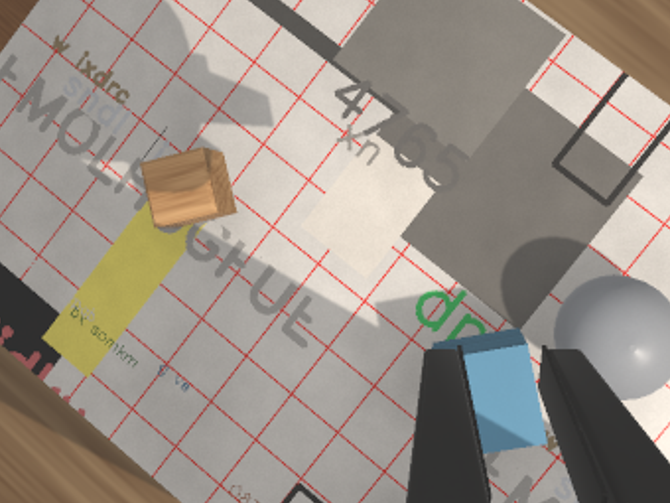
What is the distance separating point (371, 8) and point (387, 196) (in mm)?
75

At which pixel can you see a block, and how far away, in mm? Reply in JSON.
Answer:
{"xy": [501, 389], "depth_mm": 224}

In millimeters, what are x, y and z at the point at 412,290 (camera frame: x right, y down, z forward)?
(31, 15, 262)

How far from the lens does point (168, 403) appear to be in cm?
28.3

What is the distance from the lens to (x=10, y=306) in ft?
0.963

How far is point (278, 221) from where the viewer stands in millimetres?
271

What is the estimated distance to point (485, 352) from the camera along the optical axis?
0.225 meters

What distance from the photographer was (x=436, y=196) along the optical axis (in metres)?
0.258

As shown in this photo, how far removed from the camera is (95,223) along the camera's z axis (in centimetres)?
28.5

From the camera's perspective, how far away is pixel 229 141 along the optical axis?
0.273 metres

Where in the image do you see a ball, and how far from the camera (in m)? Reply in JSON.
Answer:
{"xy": [623, 334], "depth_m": 0.208}

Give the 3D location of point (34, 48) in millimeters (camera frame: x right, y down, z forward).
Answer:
(-126, -86, 286)

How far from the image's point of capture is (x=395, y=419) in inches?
10.47
